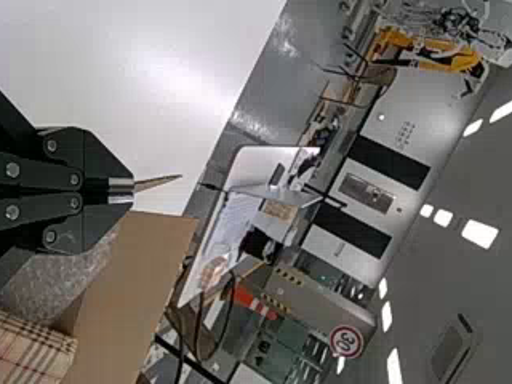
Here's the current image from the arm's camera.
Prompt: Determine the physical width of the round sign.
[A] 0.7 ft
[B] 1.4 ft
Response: B

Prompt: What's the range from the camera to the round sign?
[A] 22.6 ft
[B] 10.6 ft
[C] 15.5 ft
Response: C

